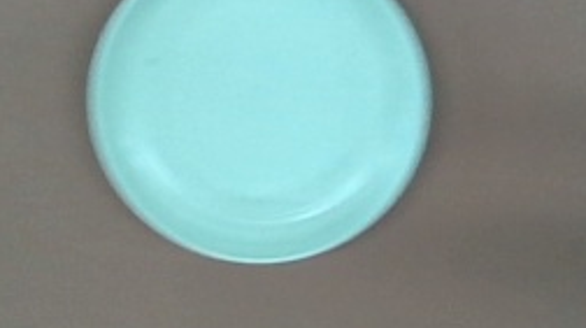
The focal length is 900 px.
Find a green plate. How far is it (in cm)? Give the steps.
Pixel: (263, 103)
Edges: (87, 101), (431, 101)
Apparent size = 431 - 87 = 344 px
Real size: about 20.4 cm
Depth = focal length * real size / apparent size = 900 * 20.4 / 344 = 53.4 cm
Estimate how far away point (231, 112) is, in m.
0.556
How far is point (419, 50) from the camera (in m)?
0.550
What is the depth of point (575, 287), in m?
0.582
